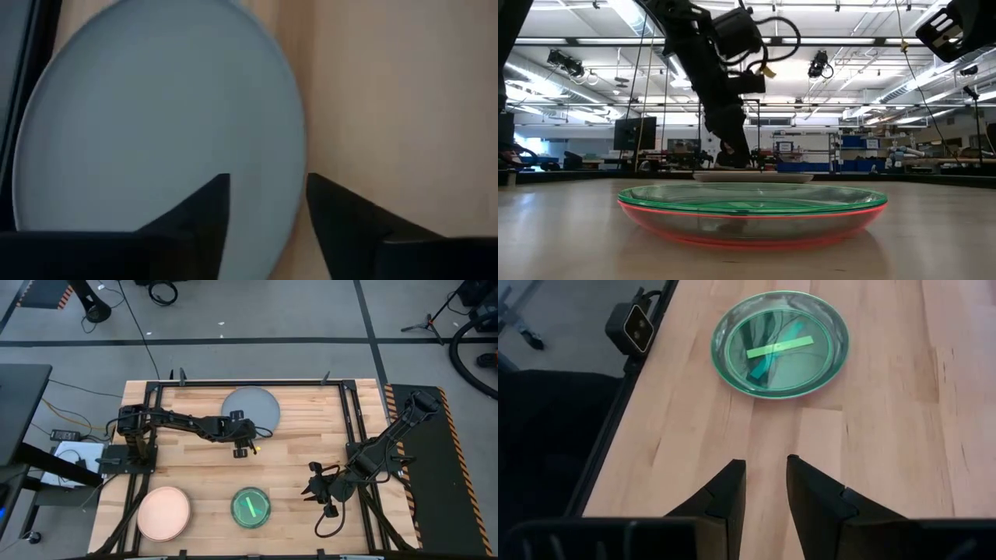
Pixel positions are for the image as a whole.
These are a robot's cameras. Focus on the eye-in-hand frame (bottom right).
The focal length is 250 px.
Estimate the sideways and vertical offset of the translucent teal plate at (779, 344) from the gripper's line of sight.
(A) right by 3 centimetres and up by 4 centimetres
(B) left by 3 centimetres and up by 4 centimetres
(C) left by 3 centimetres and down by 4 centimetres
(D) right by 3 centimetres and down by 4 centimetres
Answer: (A)
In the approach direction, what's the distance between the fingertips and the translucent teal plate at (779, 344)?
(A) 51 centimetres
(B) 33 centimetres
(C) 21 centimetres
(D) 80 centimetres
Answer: (C)
